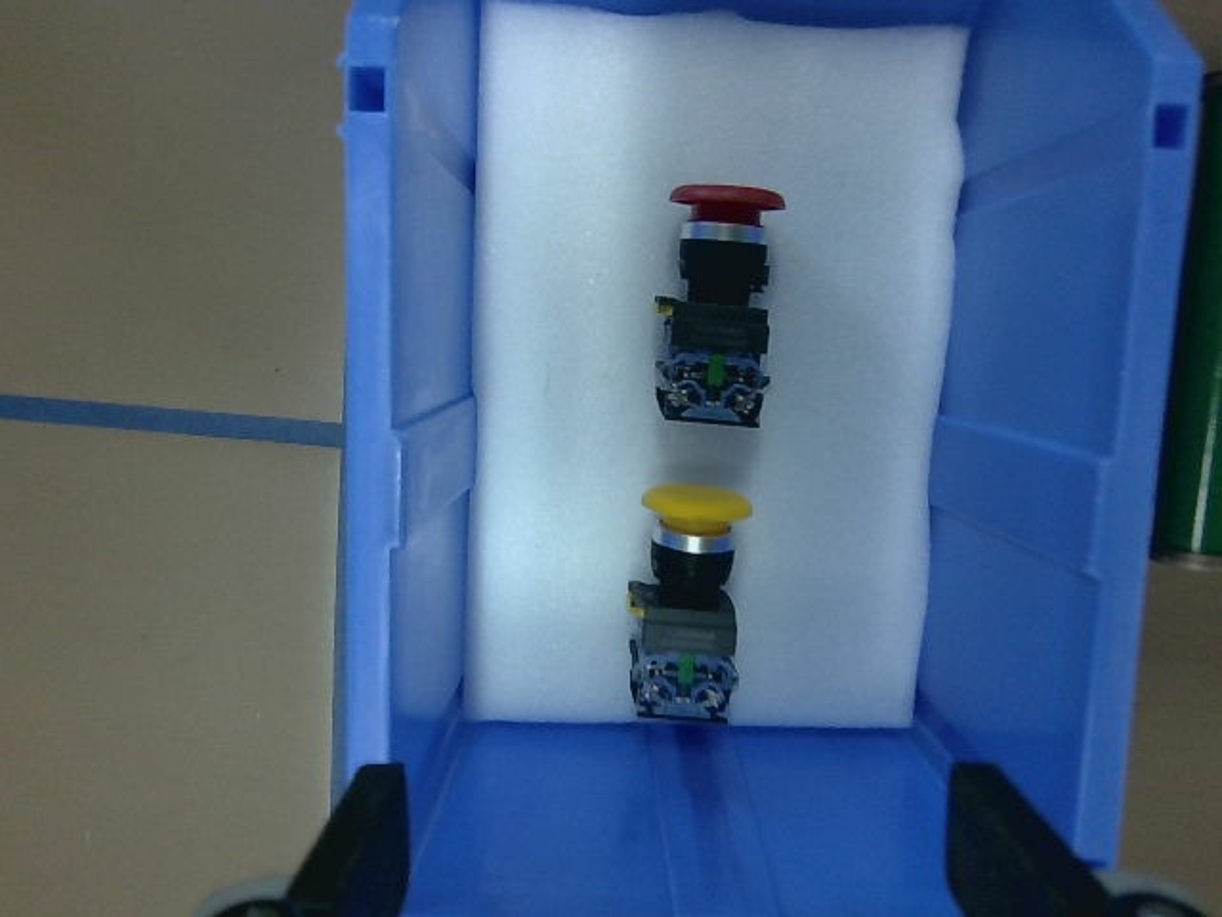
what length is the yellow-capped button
Approx. 3.4 centimetres
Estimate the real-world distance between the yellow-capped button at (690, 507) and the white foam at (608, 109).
Approx. 14.2 centimetres
